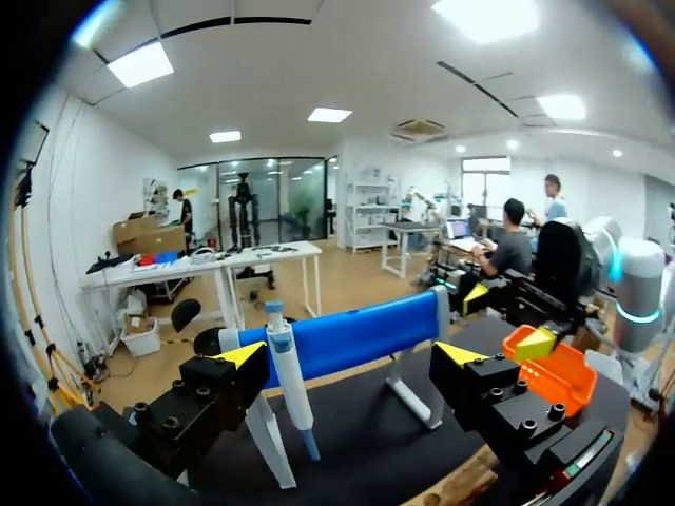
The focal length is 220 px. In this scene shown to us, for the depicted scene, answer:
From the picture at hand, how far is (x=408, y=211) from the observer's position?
2963 mm

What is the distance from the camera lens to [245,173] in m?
2.693

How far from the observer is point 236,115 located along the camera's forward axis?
8.627 ft

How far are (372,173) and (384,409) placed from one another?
4.721 meters

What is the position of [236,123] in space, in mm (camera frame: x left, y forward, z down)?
(1947, 2978, -2442)

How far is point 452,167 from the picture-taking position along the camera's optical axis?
5606mm

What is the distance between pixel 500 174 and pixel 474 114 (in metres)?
2.705

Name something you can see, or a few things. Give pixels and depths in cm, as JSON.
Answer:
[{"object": "blue-barred stand", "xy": [364, 332], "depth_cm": 25.5}]

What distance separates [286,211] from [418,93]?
4.311 m

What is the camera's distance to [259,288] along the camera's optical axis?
2.909 metres

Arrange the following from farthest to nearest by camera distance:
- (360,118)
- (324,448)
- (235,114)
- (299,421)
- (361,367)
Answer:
1. (360,118)
2. (235,114)
3. (361,367)
4. (324,448)
5. (299,421)

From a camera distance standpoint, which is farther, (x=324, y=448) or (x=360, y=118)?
(x=360, y=118)

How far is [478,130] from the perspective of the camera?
10.246 feet

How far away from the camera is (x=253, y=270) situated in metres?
2.928

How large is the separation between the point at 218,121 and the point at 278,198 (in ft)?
9.278

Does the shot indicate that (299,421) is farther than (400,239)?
No

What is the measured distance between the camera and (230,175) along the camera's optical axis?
186.81 inches

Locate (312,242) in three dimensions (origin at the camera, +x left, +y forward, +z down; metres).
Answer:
(0.935, 5.779, -0.545)
